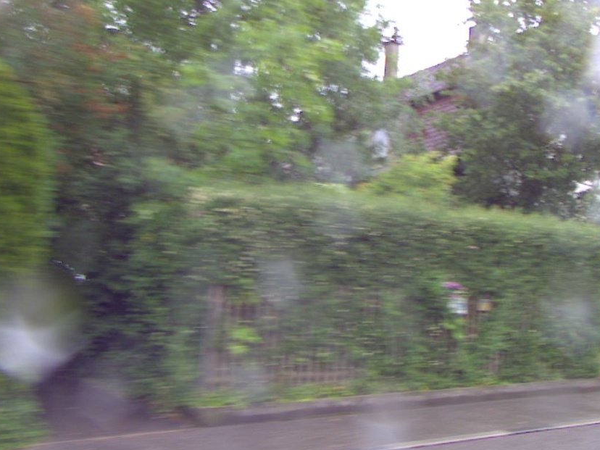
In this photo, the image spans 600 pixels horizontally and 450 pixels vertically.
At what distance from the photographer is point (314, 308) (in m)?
7.94

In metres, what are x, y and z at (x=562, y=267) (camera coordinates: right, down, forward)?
(3.73, 0.59, 10.38)

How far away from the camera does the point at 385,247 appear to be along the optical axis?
8.60 m

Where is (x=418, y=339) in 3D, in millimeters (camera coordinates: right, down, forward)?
(1452, 1367, 8830)

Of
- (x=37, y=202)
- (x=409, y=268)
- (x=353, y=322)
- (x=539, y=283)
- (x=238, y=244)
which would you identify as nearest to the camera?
(x=37, y=202)

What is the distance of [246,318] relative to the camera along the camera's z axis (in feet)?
24.7

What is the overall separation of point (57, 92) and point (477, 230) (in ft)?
17.7

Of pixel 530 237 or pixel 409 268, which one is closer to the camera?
pixel 409 268

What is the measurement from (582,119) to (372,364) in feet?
36.5

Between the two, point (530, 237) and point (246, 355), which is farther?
point (530, 237)

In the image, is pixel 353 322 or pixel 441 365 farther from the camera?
pixel 441 365

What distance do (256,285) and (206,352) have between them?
2.86ft

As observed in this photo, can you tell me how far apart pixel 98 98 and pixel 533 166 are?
11.6 metres

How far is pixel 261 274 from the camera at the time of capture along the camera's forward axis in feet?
25.0

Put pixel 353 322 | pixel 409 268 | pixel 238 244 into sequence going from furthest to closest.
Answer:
pixel 409 268 > pixel 353 322 > pixel 238 244

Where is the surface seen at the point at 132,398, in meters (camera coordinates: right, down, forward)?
(-1.96, 1.95, 8.14)

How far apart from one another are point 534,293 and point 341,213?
353 centimetres

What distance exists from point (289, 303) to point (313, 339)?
516 mm

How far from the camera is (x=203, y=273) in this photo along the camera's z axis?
7283 millimetres

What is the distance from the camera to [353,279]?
8.32 m

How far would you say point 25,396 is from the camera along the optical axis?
20.2 ft

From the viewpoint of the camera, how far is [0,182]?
20.4ft

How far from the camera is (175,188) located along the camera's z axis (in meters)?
7.94
